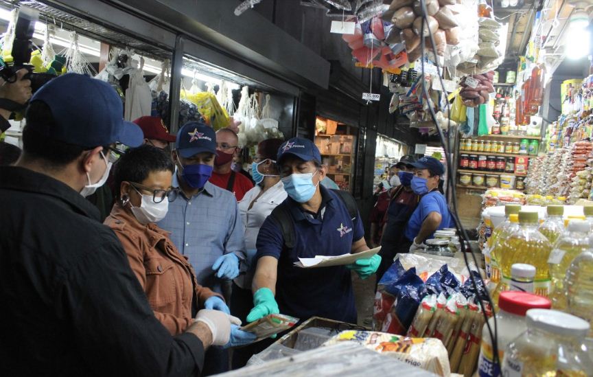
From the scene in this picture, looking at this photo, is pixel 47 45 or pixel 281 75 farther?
pixel 281 75

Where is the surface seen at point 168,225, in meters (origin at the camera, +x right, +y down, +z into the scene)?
(-0.66, 0.19, 2.26)

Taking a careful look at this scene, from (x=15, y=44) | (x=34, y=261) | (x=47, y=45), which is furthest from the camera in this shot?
(x=47, y=45)

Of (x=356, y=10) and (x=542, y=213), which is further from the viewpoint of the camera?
(x=356, y=10)

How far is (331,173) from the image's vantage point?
9.01 meters

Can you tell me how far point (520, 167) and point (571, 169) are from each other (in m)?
3.85

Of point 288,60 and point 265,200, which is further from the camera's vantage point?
point 288,60

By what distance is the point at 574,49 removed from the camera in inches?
144

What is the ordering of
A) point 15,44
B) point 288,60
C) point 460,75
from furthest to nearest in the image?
point 288,60, point 460,75, point 15,44

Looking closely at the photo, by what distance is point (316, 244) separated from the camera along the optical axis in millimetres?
2197

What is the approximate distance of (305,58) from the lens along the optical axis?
5.32 metres

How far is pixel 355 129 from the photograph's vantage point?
30.3 ft

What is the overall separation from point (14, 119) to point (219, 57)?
1855mm

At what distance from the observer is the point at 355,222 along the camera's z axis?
2480 millimetres

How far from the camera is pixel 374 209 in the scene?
5855mm

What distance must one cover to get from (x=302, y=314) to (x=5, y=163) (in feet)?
5.10

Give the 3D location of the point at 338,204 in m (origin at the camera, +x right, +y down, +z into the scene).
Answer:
(0.23, 0.09, 2.39)

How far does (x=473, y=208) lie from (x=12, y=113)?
6.77 m

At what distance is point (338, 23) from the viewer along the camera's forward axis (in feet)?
8.63

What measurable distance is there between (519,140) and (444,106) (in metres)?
4.00

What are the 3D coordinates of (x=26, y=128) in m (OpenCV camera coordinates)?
(-0.66, -0.15, 1.07)

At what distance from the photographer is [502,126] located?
7066mm

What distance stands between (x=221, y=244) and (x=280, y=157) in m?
0.58
